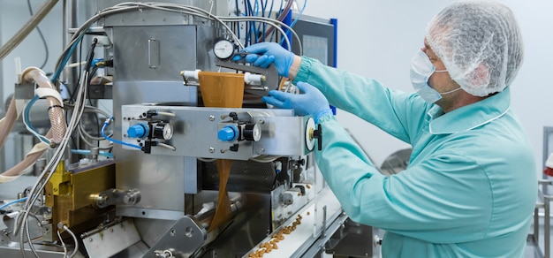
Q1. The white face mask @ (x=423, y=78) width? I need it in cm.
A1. Around 14.6 cm, I'd say.

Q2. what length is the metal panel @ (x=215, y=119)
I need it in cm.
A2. Around 48.6 cm long.

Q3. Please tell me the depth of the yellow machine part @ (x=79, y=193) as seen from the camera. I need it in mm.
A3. Maybe 2193 mm.

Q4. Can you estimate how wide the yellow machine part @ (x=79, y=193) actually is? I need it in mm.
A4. Just about 224 mm.

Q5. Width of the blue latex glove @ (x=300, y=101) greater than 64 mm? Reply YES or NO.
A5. YES.

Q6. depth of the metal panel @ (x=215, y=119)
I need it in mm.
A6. 2056 mm, roughly.

